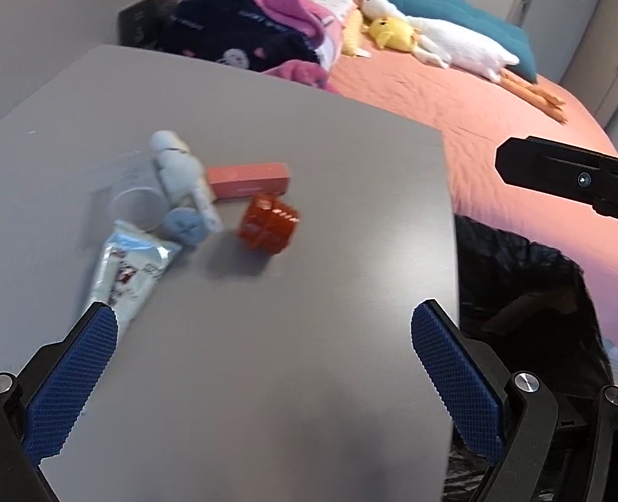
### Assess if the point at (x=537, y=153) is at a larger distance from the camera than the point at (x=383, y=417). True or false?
false

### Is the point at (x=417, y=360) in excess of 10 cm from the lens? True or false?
true

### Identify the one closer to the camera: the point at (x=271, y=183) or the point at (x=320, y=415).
point at (x=320, y=415)

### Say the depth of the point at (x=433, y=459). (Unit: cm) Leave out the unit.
20.1

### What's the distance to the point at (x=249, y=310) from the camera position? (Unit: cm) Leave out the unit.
23.5

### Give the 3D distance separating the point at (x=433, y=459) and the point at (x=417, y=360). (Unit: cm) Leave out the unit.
7.3

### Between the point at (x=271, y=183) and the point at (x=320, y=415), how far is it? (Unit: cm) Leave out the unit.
17.9

